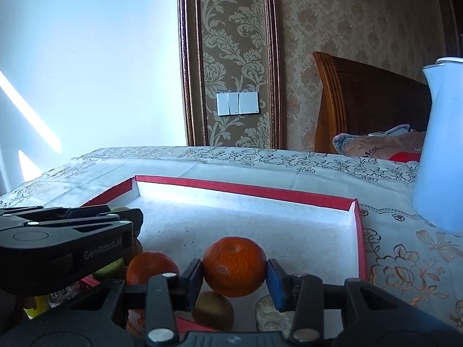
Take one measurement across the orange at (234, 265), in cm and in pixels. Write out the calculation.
Real size ≈ 3.5 cm
Opposite edges: (234, 236), (234, 297)
Size in the image = 297 - 236 = 61 px
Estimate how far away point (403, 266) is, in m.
0.197
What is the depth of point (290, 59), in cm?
97.9
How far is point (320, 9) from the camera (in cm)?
91.3
